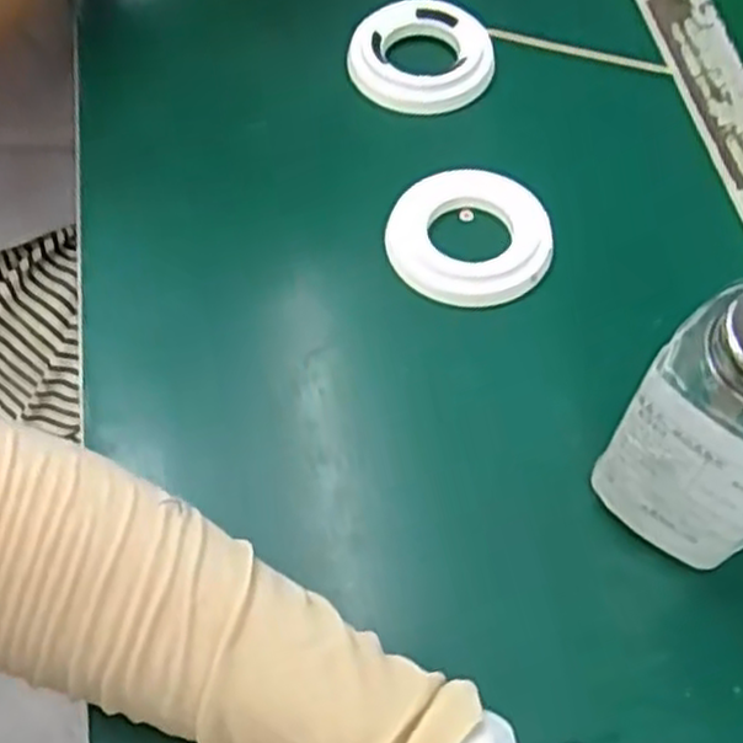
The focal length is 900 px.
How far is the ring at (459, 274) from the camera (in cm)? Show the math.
Opposite edges: (384, 238), (553, 238)
Actual size: about 7.4 cm
Size in the image = 553 - 384 = 169 px
Depth = focal length * actual size / size in the image = 900 * 7.4 / 169 = 39.4 cm
